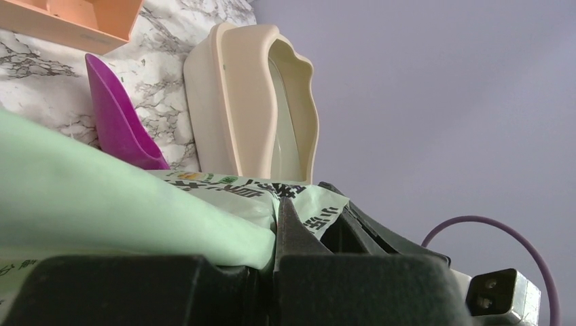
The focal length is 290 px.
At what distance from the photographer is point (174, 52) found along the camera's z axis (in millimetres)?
462

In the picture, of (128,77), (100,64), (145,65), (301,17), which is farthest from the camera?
(301,17)

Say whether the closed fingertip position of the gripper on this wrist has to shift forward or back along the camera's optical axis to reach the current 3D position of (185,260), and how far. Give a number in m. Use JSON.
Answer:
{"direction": "back", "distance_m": 0.115}

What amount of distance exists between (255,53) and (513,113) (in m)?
0.609

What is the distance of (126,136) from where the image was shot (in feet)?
0.941

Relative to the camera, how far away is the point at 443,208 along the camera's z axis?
2.399 ft

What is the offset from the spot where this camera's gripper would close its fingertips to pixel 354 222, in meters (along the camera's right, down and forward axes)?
(0.057, 0.025, 0.081)

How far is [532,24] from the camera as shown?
24.90 inches

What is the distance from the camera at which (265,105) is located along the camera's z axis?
407mm

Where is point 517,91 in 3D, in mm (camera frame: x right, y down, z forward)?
(511, -169, 654)

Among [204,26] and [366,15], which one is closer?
[204,26]

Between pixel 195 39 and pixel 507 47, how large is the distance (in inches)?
26.53

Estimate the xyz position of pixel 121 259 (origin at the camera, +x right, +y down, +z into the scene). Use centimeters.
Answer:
(-2.0, 1.1, 3.4)

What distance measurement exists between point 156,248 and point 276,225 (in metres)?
0.047

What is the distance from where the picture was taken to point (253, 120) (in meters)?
0.409

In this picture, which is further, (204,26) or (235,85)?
(204,26)

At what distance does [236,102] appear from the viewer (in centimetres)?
41.3

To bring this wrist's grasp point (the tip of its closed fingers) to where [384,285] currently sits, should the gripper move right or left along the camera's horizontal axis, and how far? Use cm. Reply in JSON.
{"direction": "right", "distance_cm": 1.8}

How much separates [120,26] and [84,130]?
0.125m

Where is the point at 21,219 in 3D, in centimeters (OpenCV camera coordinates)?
(-5.1, 1.0, 5.5)

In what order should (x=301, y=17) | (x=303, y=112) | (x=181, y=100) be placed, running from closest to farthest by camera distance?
(x=181, y=100)
(x=303, y=112)
(x=301, y=17)

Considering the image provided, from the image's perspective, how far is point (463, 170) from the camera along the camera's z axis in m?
0.709

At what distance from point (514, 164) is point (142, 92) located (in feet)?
2.518

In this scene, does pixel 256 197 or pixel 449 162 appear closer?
pixel 256 197

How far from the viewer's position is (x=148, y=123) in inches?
15.05

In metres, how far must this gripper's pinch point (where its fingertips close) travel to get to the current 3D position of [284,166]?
0.519

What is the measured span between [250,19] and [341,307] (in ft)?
2.869
